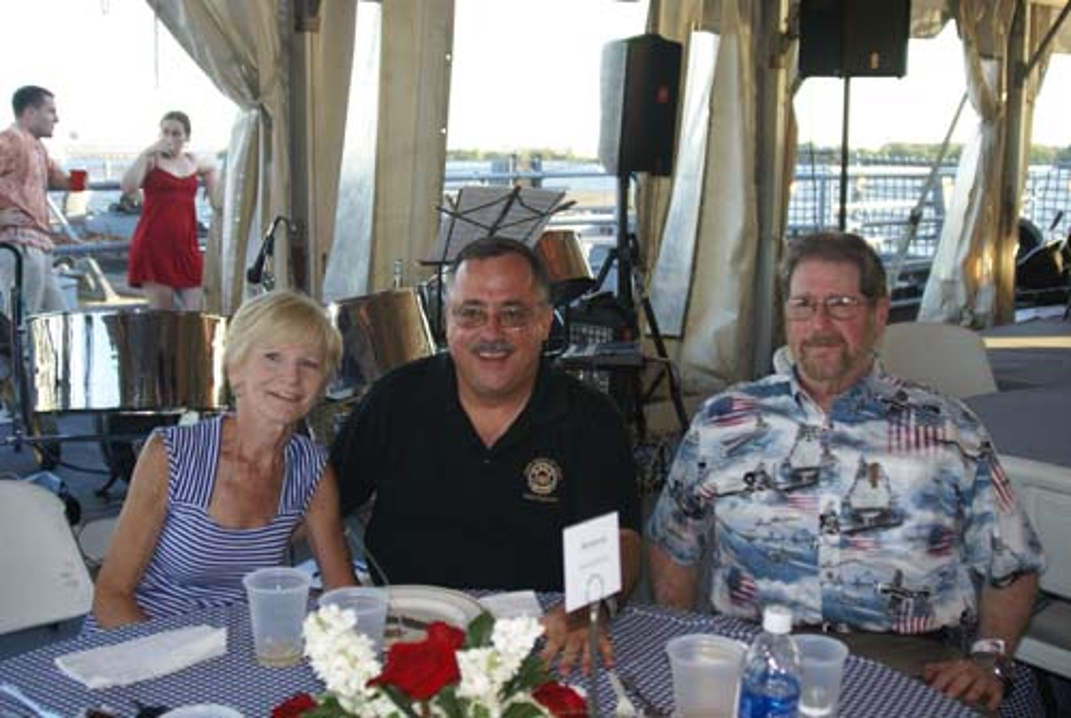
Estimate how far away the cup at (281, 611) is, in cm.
164.0
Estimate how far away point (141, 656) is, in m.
1.657
